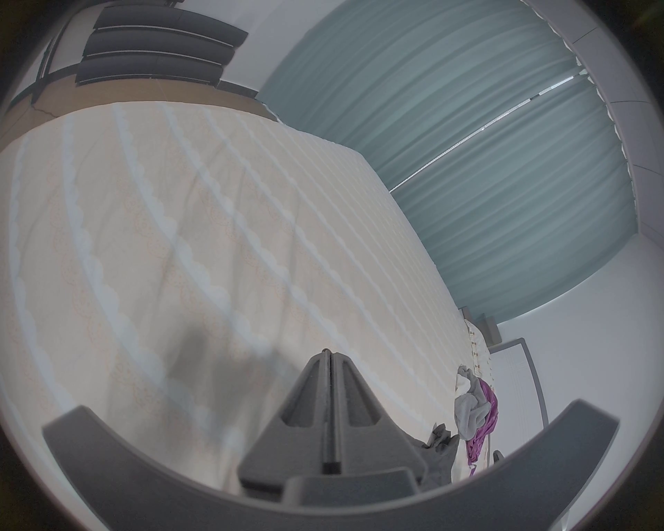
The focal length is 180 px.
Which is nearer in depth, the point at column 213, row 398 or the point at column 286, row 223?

The point at column 213, row 398

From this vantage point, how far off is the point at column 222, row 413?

Roughly 0.099 m

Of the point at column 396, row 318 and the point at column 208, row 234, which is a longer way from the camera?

The point at column 396, row 318

